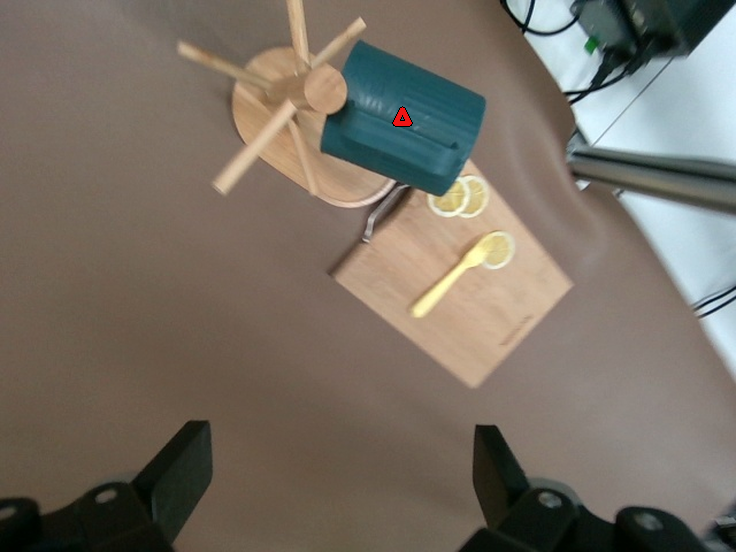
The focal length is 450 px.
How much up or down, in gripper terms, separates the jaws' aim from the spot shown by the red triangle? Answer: 0.150 m up
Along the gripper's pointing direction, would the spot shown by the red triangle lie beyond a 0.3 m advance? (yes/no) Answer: no
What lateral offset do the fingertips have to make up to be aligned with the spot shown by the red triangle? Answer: 0.028 m right
